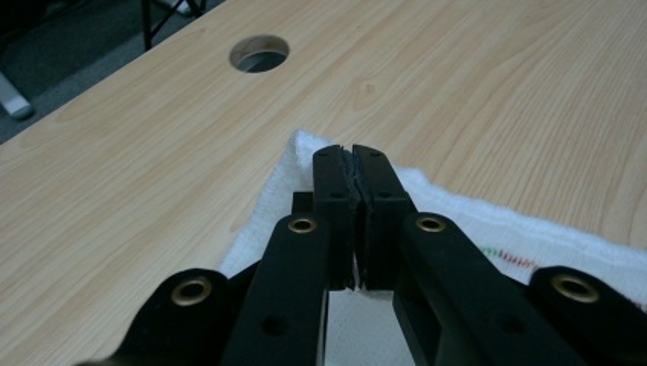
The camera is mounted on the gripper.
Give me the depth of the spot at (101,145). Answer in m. 0.227 meters
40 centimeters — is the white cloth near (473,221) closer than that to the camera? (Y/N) Y
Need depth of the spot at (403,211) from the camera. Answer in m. 0.082 meters
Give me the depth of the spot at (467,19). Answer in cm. 27.9 centimeters
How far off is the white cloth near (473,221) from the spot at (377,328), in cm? 7.7 centimeters
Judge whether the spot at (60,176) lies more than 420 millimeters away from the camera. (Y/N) N
